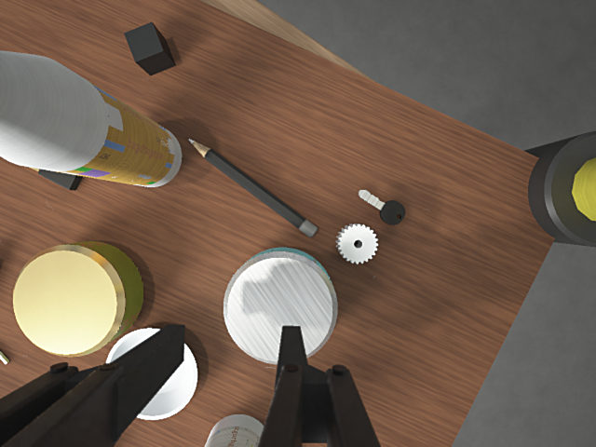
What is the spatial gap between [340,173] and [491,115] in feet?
2.96

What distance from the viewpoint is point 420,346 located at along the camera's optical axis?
258 millimetres

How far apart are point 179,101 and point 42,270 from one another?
165mm

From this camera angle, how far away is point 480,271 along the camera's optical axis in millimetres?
255

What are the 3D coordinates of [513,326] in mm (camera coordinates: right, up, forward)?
(660, -315, 935)

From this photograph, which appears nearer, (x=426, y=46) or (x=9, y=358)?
(x=9, y=358)

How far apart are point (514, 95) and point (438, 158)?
0.91m

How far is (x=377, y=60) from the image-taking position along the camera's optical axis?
91.3cm

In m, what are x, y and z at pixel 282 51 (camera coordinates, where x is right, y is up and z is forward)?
(-0.013, 0.141, 0.251)

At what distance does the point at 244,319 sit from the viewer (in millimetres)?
223

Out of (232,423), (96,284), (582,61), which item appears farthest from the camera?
(582,61)

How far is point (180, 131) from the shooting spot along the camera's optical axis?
0.25 metres

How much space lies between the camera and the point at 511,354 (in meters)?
0.94

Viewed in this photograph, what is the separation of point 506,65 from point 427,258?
968 millimetres

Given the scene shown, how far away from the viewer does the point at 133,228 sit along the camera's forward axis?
0.26 metres

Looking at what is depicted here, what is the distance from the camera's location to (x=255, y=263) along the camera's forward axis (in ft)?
0.73

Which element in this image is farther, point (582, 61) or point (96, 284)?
point (582, 61)
